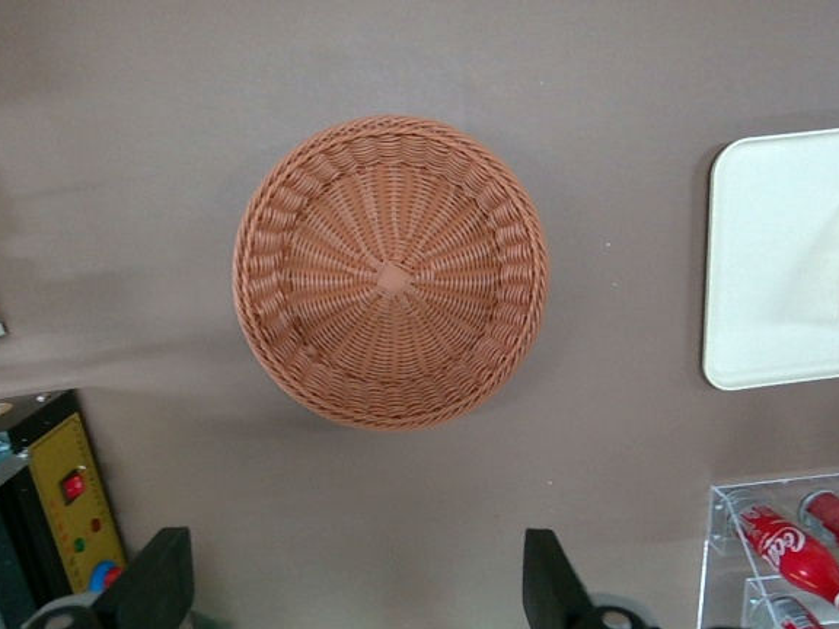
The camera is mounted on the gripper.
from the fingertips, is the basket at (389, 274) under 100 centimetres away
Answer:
yes
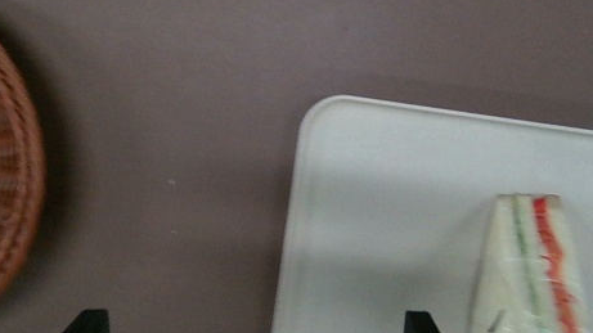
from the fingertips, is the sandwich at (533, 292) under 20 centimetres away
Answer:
no
